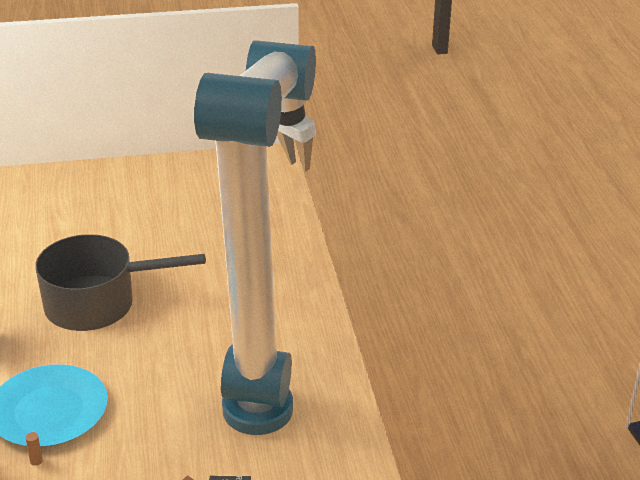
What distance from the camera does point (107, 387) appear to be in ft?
7.671

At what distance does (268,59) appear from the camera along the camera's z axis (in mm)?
2088

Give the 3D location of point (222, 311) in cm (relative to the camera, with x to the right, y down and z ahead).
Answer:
(-21.4, 15.7, 254.0)

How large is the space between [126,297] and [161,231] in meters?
0.314

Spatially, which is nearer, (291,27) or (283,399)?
(283,399)

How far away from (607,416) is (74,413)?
161.5 cm

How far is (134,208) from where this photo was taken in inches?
112.82

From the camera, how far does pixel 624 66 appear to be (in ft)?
16.373

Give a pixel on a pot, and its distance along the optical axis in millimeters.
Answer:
(90, 270), 2626 millimeters

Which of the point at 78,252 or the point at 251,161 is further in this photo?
the point at 78,252

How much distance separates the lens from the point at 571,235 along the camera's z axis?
12.973ft

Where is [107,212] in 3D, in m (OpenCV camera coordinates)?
(-0.523, -0.068, 2.850)

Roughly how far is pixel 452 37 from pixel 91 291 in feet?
10.346

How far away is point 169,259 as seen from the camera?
8.114ft

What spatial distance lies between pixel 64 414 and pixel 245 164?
28.80 inches

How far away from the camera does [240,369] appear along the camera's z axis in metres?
2.177

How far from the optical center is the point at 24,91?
114.56 inches
